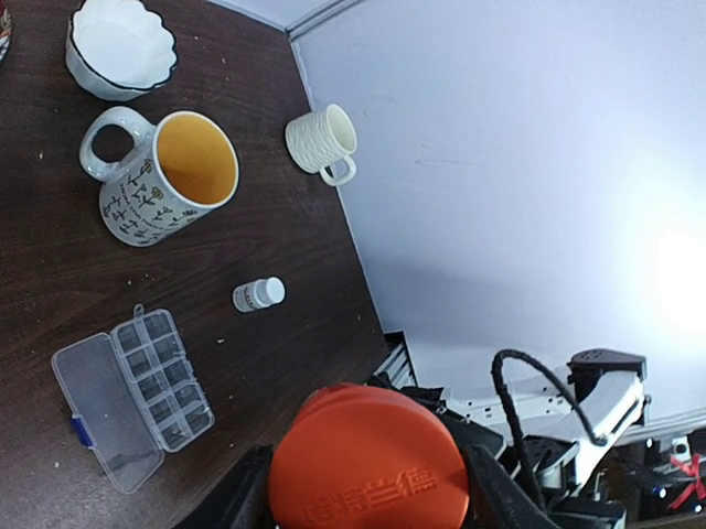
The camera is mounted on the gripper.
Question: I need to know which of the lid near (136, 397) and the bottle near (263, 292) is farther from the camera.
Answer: bottle

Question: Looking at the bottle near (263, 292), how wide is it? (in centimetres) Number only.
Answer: 3

